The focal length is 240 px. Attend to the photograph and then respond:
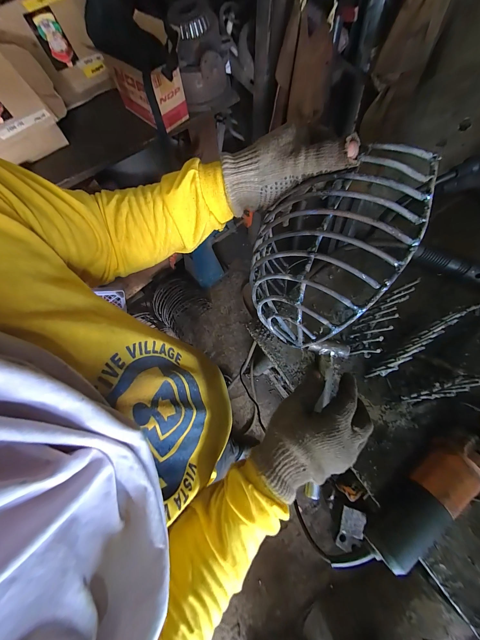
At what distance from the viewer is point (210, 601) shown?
0.24 meters

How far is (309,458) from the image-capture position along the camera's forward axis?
0.26m

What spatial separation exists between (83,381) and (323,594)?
1452 millimetres

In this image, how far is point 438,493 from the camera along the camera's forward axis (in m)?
0.33

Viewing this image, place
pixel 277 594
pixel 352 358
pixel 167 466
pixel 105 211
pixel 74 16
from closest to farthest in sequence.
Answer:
pixel 167 466 → pixel 105 211 → pixel 352 358 → pixel 74 16 → pixel 277 594

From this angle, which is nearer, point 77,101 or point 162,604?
point 162,604

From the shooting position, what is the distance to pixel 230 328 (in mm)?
1372

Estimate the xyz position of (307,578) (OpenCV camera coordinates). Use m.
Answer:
(0.285, 1.095, 1.019)

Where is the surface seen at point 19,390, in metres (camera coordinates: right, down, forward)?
(-0.112, 0.036, 0.122)

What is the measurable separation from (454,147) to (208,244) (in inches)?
37.71

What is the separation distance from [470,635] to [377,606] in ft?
1.10

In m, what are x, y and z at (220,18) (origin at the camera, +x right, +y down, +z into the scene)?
(-0.063, -0.981, 0.781)

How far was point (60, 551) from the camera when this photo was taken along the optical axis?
139 millimetres

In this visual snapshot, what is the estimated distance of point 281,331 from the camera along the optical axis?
29.5 cm

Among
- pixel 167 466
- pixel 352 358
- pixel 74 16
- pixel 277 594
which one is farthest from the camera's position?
pixel 277 594

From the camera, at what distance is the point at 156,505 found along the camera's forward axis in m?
0.17

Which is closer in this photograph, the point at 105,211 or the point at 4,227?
the point at 4,227

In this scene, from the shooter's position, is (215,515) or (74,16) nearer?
(215,515)

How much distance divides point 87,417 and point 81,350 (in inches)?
2.32

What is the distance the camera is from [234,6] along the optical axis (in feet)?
2.51

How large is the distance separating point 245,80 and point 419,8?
0.46 metres

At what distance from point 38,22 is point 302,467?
1.26 m

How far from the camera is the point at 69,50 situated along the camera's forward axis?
731 mm
